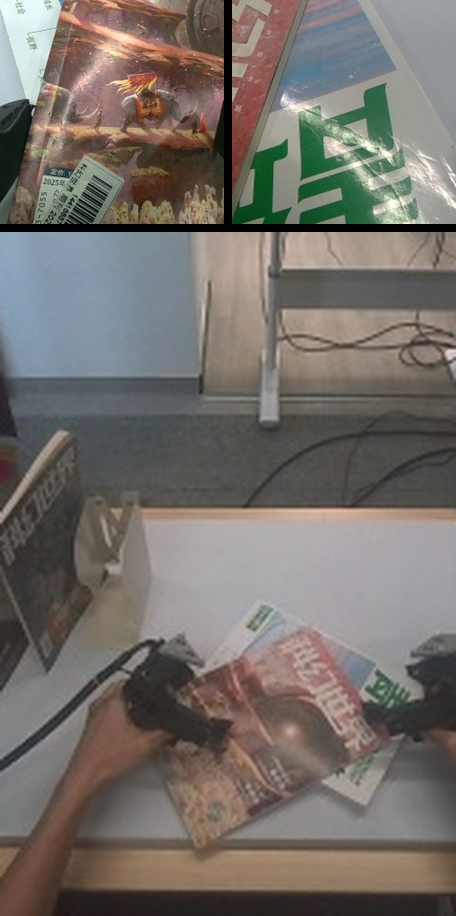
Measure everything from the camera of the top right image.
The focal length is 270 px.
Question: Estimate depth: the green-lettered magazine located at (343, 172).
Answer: 3.5 in

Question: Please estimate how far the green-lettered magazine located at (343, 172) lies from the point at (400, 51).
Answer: 3.0 in

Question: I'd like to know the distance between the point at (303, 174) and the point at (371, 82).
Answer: 1.8 in

